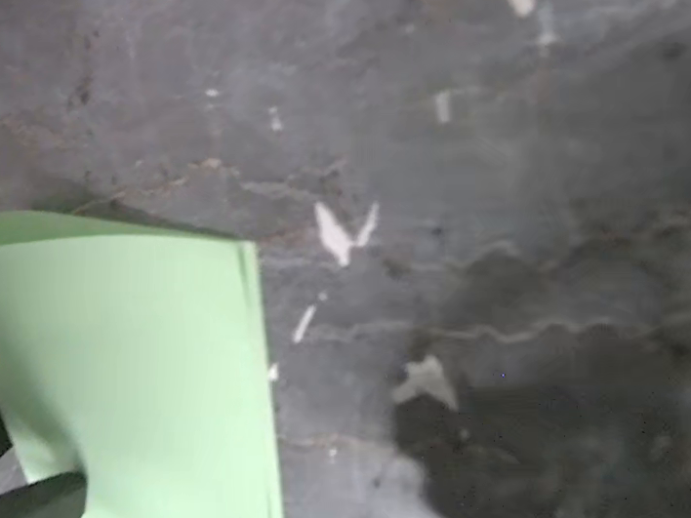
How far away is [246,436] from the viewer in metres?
0.13

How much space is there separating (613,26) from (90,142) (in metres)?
0.10

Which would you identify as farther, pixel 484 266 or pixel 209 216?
pixel 209 216

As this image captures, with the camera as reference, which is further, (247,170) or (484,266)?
(247,170)

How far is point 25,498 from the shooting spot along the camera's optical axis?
0.16 metres

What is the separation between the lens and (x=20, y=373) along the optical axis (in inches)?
6.64

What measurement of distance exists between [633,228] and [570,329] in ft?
0.05

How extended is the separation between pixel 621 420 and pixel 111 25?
0.10 m

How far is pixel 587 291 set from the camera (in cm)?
8.2

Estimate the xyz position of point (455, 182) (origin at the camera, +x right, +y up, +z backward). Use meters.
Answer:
(0.014, 0.010, -0.088)

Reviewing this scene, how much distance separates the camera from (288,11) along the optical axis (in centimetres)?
9.6

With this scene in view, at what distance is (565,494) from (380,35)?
62mm

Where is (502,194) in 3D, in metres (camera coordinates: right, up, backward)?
(0.019, 0.008, -0.085)

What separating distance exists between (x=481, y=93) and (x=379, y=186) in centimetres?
2.0

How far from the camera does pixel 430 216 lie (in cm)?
9.2

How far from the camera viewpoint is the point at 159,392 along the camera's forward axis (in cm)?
14.0

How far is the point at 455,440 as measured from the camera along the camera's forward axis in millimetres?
100

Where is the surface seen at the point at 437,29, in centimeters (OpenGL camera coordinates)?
(1.1, 2.8, -8.3)

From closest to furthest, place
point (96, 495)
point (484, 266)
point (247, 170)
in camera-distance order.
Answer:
point (484, 266) → point (247, 170) → point (96, 495)

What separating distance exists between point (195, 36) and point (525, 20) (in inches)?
2.26

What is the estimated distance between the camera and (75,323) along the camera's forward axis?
0.15 meters

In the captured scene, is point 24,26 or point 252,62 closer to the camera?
point 252,62

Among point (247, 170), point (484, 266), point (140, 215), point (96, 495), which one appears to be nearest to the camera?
point (484, 266)
